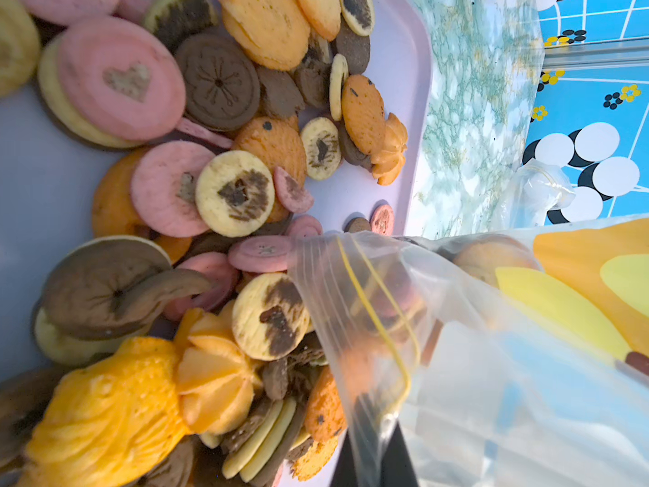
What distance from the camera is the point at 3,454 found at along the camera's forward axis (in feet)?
0.305

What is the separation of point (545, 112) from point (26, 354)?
34.85 inches

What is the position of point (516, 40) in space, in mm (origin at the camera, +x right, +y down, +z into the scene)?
(300, -296, 434)

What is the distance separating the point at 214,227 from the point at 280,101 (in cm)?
6.0

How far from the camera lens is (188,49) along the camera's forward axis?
11.3 centimetres

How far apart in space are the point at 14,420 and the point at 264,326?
0.217 ft

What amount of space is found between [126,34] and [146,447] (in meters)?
0.111

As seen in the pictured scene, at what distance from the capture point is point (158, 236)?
4.52 inches

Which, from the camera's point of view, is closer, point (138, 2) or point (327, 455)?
point (138, 2)

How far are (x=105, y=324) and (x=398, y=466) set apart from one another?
0.088 meters

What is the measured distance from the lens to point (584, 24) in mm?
519

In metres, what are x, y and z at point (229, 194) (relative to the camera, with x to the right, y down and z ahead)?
(-0.033, -0.017, 0.117)

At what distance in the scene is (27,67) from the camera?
88 millimetres

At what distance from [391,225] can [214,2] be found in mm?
177

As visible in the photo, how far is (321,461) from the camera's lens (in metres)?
0.235

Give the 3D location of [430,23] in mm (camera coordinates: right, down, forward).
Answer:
(89, -173, 245)

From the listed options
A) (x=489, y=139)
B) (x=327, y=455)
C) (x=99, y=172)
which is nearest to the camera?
(x=99, y=172)

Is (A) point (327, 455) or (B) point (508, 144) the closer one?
(A) point (327, 455)

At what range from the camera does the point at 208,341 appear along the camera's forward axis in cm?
11.0

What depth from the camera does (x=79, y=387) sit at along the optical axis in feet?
0.291

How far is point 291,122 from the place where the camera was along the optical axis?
0.152 m

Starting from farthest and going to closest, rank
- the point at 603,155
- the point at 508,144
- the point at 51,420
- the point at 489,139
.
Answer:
the point at 603,155 > the point at 508,144 > the point at 489,139 > the point at 51,420

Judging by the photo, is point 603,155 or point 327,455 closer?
point 327,455
